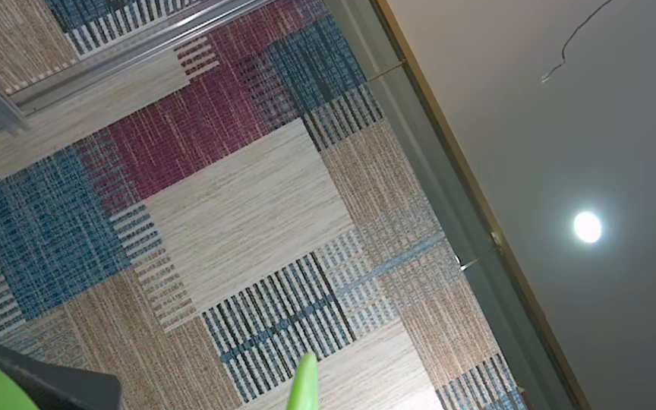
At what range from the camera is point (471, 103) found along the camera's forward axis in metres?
2.560

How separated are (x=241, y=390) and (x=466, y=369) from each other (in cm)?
38.7

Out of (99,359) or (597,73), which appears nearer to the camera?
(99,359)

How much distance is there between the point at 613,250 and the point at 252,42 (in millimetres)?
1787

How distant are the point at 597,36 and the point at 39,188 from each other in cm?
177.5

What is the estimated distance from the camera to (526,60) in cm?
217.0

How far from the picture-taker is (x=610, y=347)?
2350 millimetres

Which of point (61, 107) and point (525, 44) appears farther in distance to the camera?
point (525, 44)

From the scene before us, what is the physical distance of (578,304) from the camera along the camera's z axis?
2.416 meters

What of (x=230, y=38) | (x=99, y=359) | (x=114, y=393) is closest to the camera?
(x=114, y=393)

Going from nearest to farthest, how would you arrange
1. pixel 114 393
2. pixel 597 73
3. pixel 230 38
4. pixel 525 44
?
pixel 114 393 < pixel 230 38 < pixel 597 73 < pixel 525 44

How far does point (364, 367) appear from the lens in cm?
84.4

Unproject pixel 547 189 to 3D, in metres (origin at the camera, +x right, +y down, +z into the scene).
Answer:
(0.913, -0.042, 2.333)

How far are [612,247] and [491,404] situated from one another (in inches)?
59.43

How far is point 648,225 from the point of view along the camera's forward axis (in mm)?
1959

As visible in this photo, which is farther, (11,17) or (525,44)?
(525,44)

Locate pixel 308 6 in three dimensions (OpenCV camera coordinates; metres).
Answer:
(-0.043, -0.316, 0.952)

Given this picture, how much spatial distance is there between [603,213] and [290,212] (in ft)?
5.466

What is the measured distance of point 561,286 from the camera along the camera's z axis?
2.478 m

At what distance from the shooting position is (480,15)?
2.311 meters

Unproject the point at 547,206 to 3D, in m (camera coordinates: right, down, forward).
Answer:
(0.931, 0.024, 2.369)

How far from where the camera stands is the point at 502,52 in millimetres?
2278

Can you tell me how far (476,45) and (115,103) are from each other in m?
1.880
